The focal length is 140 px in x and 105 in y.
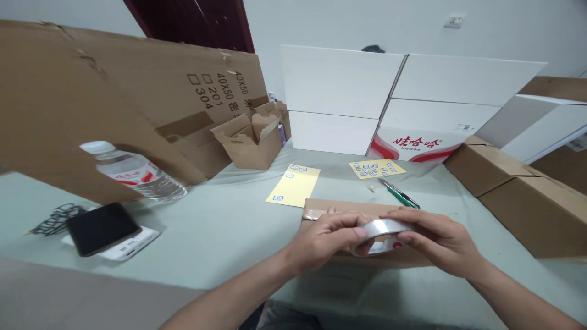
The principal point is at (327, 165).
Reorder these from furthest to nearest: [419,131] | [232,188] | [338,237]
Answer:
1. [419,131]
2. [232,188]
3. [338,237]

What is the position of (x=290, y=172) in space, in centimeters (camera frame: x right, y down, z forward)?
(-13.5, 3.3, 53.0)

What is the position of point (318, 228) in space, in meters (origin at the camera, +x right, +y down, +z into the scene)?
(-0.009, 0.093, 0.161)

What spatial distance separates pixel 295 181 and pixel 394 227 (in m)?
0.385

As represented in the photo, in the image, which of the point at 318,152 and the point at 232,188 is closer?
the point at 232,188

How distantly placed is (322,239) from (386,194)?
0.399m

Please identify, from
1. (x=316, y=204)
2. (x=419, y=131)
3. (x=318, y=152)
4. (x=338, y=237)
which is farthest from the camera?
(x=318, y=152)

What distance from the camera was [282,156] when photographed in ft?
2.051

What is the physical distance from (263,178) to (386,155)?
0.529 metres

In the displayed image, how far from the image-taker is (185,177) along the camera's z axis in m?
0.423

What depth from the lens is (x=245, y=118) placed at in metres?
0.556

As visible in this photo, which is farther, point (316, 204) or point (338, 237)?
point (316, 204)

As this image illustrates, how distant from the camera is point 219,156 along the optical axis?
20.54 inches

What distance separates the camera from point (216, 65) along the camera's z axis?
0.427m

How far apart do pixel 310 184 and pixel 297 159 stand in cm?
17.1

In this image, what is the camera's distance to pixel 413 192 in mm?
512

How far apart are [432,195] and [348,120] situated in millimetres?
846

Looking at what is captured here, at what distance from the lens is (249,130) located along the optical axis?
60.9cm

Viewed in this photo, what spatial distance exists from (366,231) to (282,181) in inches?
15.44

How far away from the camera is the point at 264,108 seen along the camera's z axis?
637mm

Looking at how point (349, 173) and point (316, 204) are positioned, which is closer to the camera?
point (316, 204)

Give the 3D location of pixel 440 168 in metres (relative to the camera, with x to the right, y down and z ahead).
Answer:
(0.497, 0.017, 0.636)

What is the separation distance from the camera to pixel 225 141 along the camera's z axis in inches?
16.91
